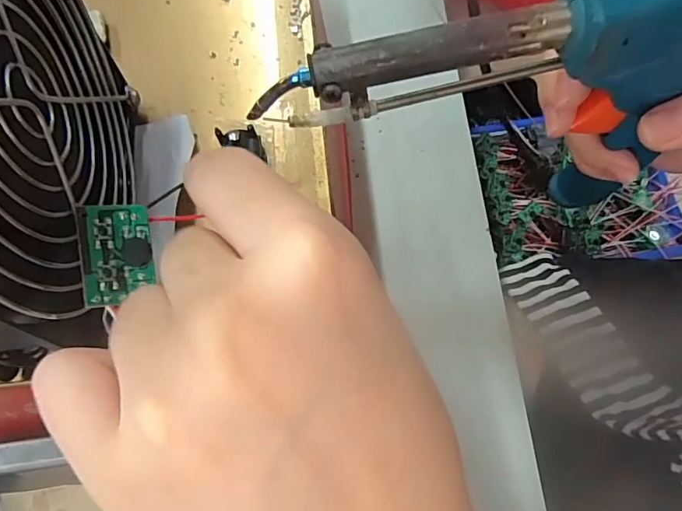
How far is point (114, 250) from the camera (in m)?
0.136
